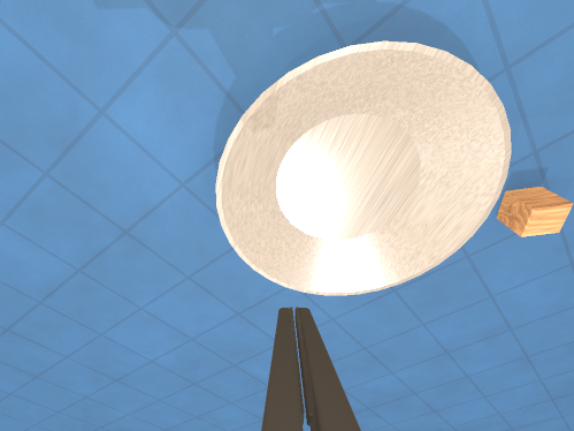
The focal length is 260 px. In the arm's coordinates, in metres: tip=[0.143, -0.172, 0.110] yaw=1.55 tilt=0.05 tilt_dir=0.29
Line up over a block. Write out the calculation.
Block: at (533, 211)
Spot straight below the gripper: (279, 192)
Error right in the image ≈ 0.146 m
Error up in the image ≈ -0.004 m
Image right, in the arm's axes = (cos(yaw), sin(yaw)) = (cos(1.55), sin(1.55)) = (0.021, 1.000)
Image up, in the arm's axes = (-sin(yaw), cos(yaw)) = (-1.000, 0.021)
Move = error right × image right + error up × image up = 0.146 × (0.021, 1.000) + (-0.004) × (-1.000, 0.021) = (0.007, 0.146) m
Target = tip + move = (0.143, -0.172) + (0.007, 0.146) = (0.150, -0.026) m
Distance to move = √(0.007² + 0.146²) = 0.146 m
Lined up to begin with (within 0.02 m)? 0.146 ≥ 0.02, so no
